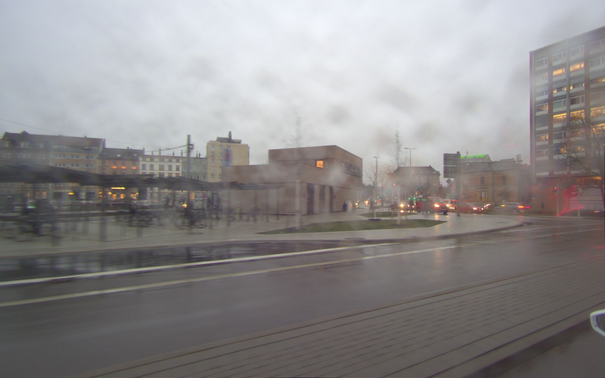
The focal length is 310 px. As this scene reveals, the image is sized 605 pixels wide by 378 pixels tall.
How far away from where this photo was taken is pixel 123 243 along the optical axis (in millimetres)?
9769

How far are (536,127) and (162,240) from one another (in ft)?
304

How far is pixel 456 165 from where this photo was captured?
31.0 metres

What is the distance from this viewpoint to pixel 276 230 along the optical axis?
50.9 ft

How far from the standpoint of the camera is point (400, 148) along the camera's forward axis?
1841 cm

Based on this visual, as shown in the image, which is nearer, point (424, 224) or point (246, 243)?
point (246, 243)

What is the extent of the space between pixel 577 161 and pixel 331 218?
250ft

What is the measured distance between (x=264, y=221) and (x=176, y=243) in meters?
10.1

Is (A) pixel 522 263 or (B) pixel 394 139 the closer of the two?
(A) pixel 522 263

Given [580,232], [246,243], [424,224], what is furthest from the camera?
[580,232]

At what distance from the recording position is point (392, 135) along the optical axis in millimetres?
18594

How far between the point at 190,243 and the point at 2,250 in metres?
4.71

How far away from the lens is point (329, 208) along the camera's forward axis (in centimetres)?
3551

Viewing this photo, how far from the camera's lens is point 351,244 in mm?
9977

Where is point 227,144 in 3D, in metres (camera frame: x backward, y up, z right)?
(-11.26, 1.63, -2.83)

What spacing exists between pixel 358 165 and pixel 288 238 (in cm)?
3657

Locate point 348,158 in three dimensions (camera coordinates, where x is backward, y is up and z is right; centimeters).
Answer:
(-4155, 427, 590)

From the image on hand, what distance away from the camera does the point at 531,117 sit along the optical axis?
77.8 metres

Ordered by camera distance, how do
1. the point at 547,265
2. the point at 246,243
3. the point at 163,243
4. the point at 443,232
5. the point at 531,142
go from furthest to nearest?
the point at 531,142 > the point at 443,232 > the point at 246,243 > the point at 163,243 > the point at 547,265

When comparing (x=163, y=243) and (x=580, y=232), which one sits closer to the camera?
(x=163, y=243)

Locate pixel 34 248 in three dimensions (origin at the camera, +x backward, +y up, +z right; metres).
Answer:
(-8.81, -1.56, -7.68)

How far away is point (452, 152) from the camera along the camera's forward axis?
103 ft

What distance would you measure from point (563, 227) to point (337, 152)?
24.4 metres
